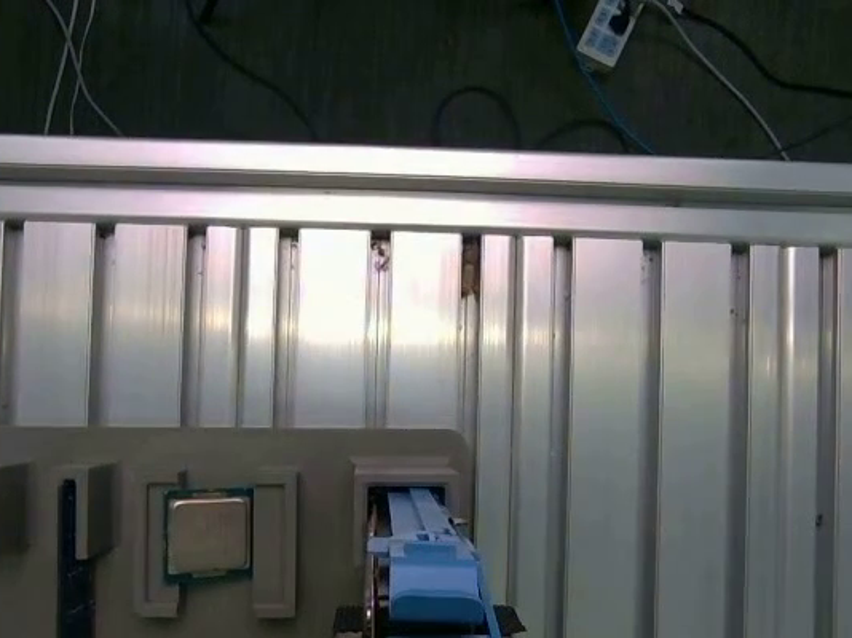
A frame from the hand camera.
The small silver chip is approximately 1.3in in width.
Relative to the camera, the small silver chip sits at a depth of 10.0in.
